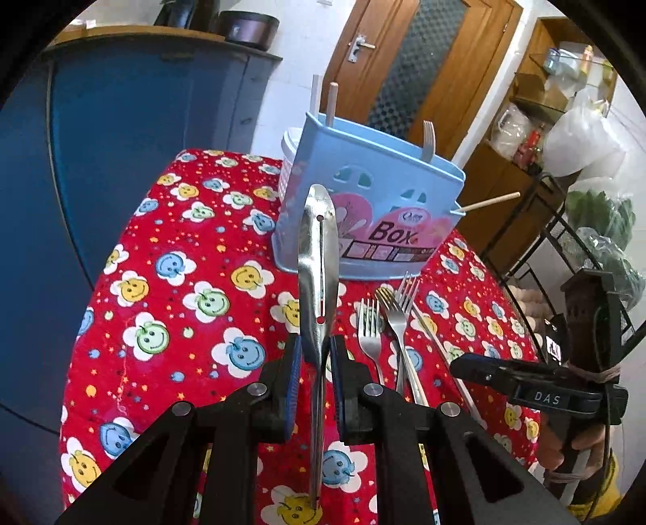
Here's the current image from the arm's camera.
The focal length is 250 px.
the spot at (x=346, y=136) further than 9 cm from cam yes
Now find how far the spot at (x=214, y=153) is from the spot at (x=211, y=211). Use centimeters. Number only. 19.7
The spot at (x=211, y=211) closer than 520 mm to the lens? yes
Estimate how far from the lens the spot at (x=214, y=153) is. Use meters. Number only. 0.387
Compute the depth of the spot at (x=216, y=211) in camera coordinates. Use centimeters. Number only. 27.3
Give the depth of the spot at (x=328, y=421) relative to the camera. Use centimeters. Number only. 15.8
